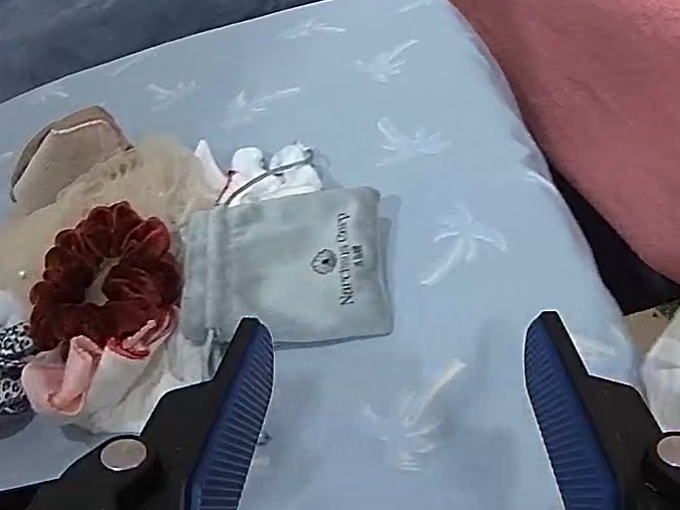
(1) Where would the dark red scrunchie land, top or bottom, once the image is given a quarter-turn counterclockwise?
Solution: bottom
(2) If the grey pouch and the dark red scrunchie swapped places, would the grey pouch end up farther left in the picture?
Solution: yes
